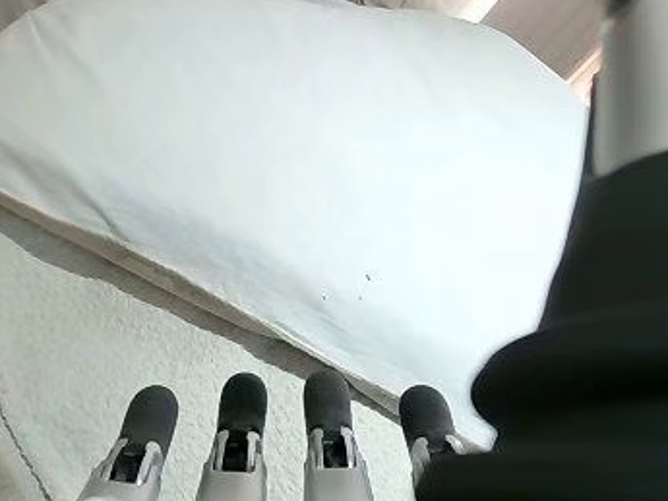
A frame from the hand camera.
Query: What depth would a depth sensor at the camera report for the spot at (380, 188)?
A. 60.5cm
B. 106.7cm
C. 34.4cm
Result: A.
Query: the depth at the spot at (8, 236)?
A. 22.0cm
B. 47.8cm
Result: B.
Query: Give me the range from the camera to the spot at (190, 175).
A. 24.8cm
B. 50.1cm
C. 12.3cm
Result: B.
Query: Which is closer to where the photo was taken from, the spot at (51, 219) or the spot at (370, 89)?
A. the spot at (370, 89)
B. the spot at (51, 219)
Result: B.
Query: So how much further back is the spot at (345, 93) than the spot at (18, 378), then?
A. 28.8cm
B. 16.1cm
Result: A.
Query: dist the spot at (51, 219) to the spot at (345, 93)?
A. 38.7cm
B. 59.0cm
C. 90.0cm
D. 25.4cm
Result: A.
